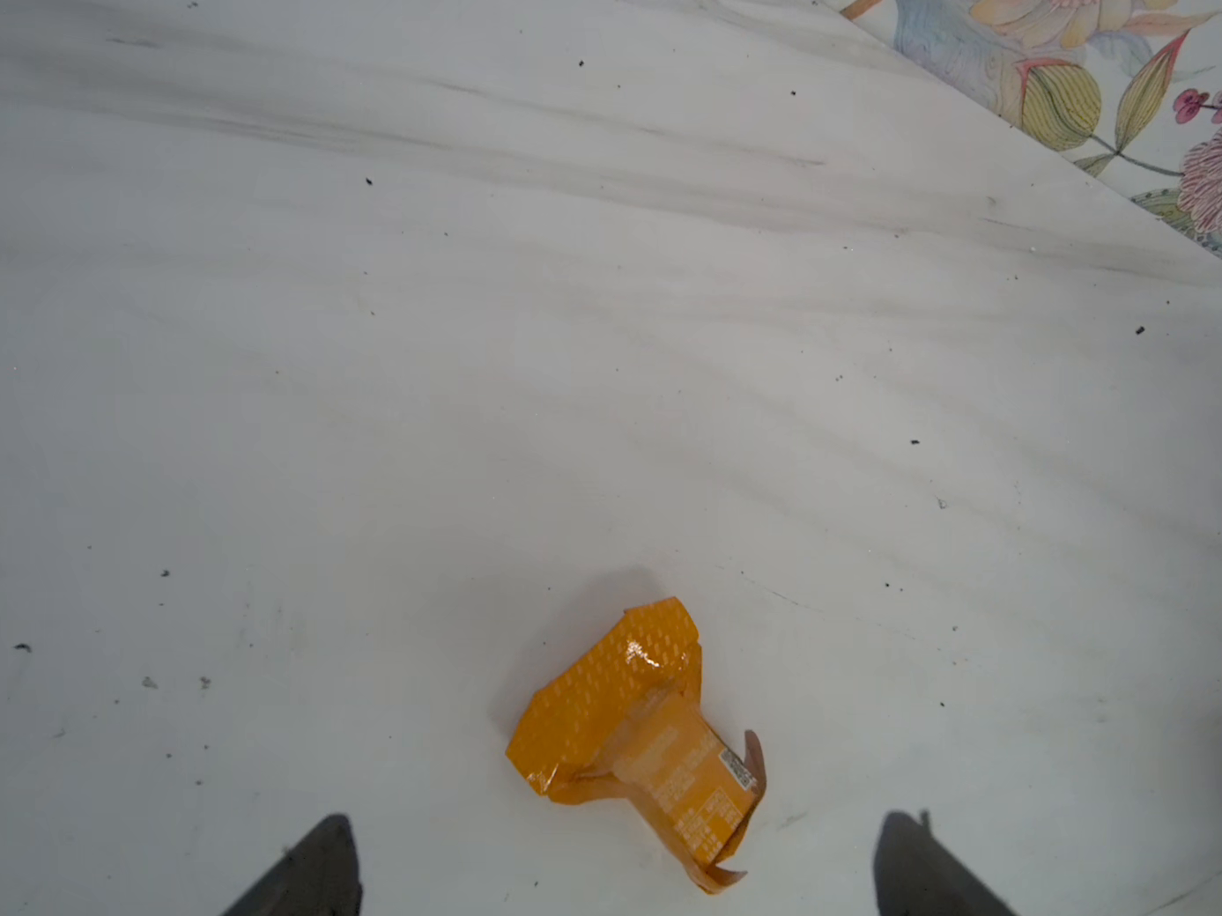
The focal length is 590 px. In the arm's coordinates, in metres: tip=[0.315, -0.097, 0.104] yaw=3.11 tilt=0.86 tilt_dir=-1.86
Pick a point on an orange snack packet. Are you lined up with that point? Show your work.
Orange snack packet: pixel (612, 732)
Going straight down, the gripper lands at: (520, 805)
Gap right in the image ~ 0.025 m
Gap up in the image ~ 0.020 m
Image right, in the arm's axes = (cos(yaw), sin(yaw)) = (cos(3.11), sin(3.11)) = (-1.000, 0.032)
Image up, in the arm's axes = (-sin(yaw), cos(yaw)) = (-0.032, -1.000)
Move = gap right * image right + gap up * image up = 0.025 * (-1.000, 0.032) + 0.020 * (-0.032, -1.000) = (-0.026, -0.019) m
Target = tip + move = (0.315, -0.097) + (-0.026, -0.019) = (0.289, -0.116) m
Distance to move = sqrt((-0.026)**2 + (-0.019)**2) = 0.032 m
Lined up (within 0.02 m)? 0.032 >= 0.02, so no
